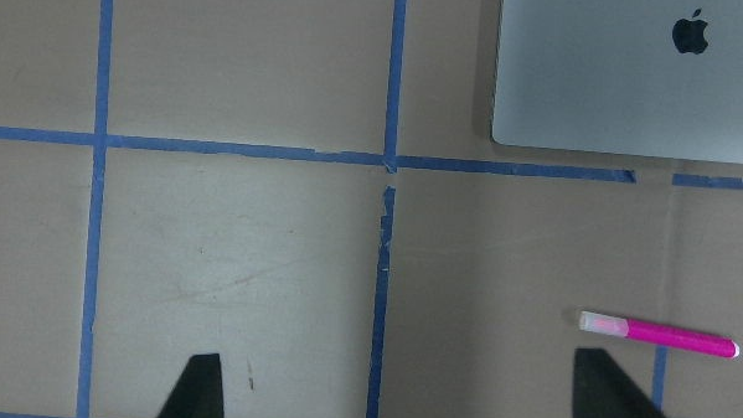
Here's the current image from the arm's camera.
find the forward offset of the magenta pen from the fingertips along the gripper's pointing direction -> roughly 30.1 cm
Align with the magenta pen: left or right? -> right
